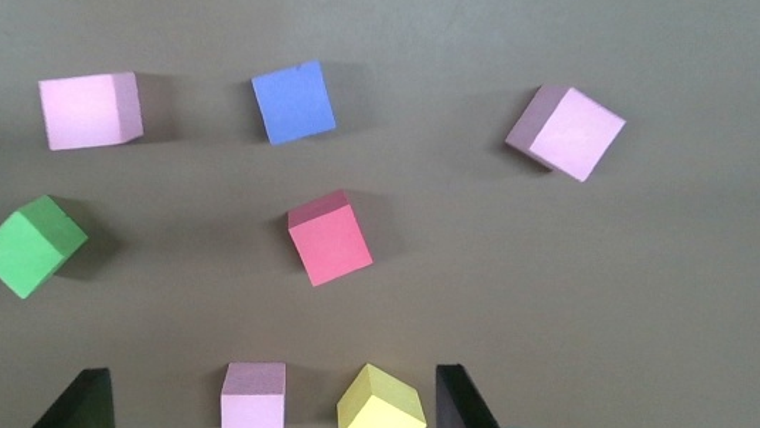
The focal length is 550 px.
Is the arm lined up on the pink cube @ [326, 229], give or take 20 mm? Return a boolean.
False

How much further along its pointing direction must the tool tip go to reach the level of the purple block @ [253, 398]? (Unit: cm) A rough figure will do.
About 34 cm.

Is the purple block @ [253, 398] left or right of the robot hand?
For the purple block @ [253, 398], it's left.

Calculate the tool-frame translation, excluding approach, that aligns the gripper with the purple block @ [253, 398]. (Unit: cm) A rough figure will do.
Move 4 cm left and 19 cm down.

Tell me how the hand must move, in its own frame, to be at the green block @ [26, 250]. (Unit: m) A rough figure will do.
Go 0.24 m left, 0.05 m down and 0.32 m forward.

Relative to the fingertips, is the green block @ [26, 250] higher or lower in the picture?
In the picture, the green block @ [26, 250] appears higher than the fingertips.

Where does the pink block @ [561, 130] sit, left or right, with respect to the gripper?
Right, as far as I can tell.

